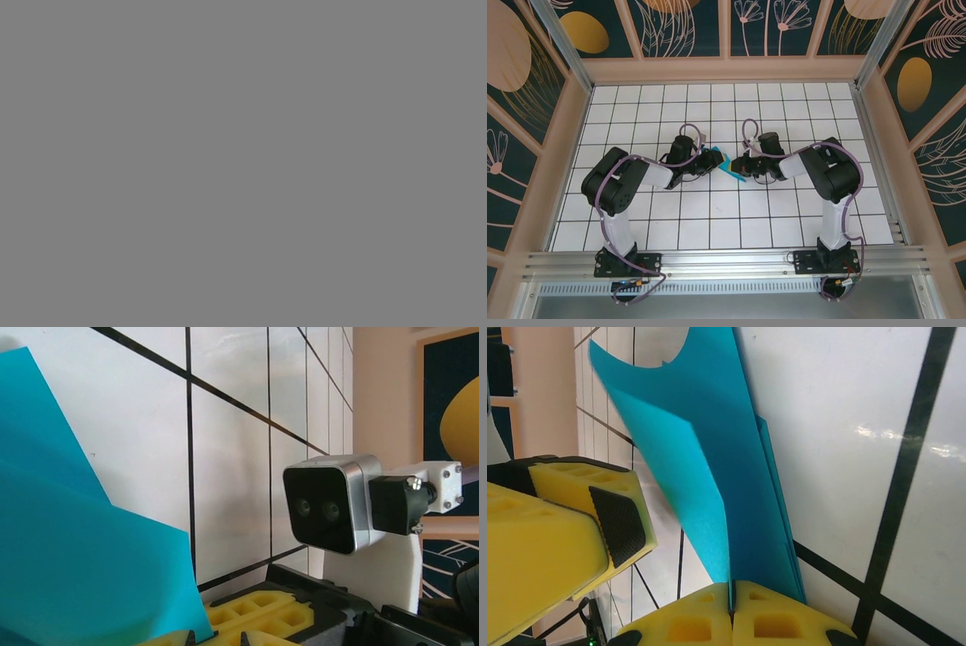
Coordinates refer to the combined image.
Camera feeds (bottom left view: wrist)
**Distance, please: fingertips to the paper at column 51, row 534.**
My estimate: 54 mm.

